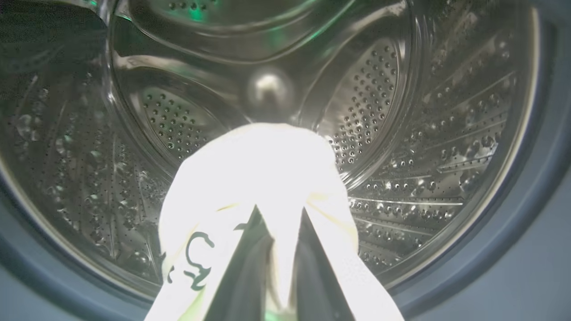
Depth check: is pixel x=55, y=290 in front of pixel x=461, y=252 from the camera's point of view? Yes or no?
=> Yes.
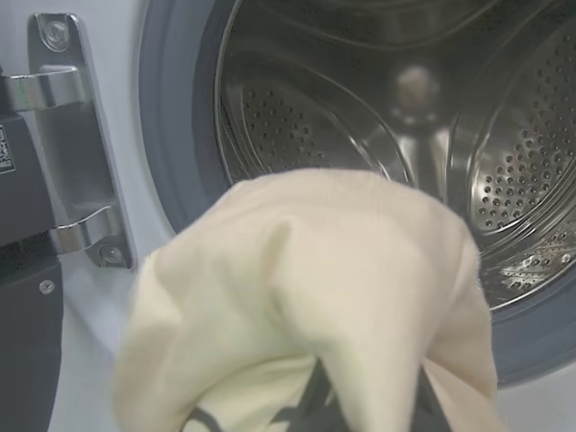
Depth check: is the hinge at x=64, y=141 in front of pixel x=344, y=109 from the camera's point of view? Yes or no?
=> Yes.
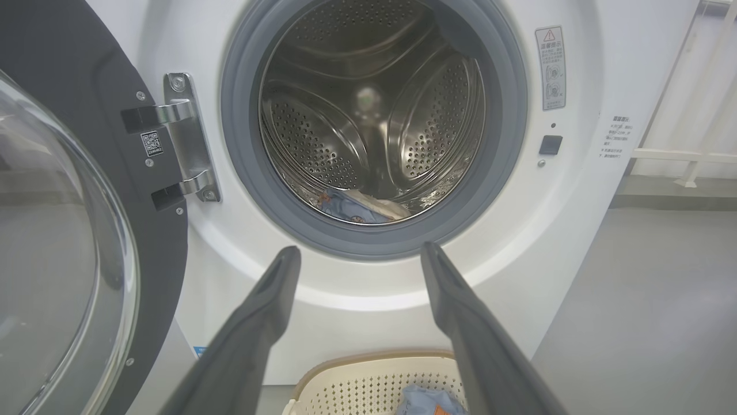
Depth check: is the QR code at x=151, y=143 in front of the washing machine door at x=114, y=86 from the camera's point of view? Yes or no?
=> No.
